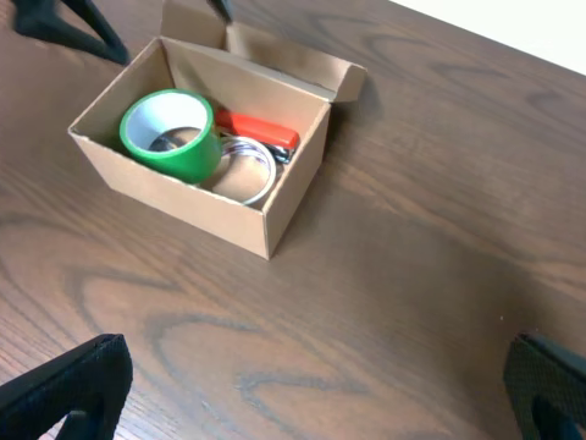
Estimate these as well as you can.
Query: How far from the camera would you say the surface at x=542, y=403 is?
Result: 7.8cm
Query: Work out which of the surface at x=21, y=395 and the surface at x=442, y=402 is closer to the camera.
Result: the surface at x=21, y=395
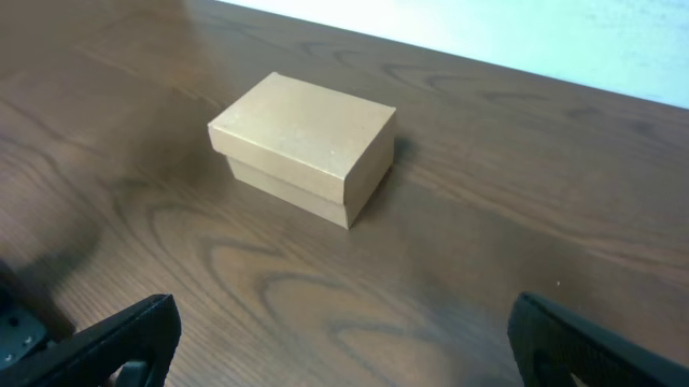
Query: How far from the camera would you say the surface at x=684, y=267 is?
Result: 38.4cm
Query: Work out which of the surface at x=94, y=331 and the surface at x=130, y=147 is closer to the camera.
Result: the surface at x=94, y=331
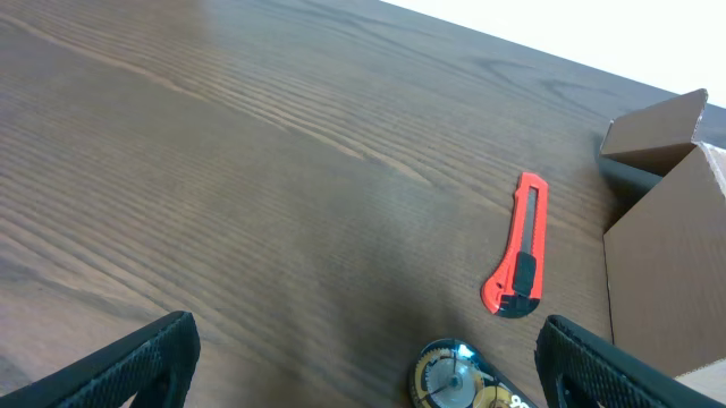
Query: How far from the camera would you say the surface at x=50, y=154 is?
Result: 31.6cm
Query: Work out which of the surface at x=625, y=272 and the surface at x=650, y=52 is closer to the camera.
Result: the surface at x=625, y=272
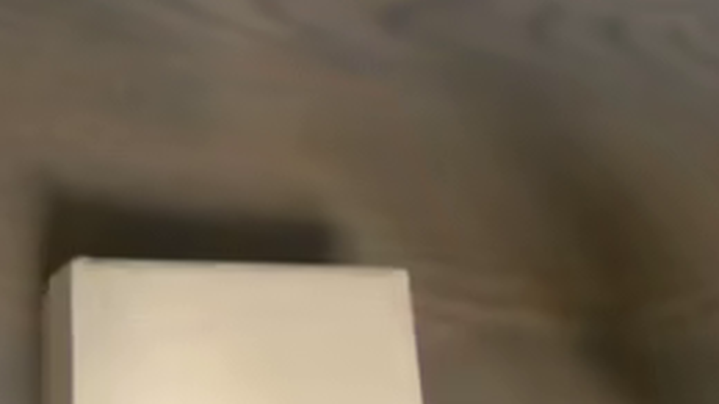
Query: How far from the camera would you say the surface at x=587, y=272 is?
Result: 75.8cm
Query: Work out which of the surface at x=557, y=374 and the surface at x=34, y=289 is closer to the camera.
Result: the surface at x=34, y=289
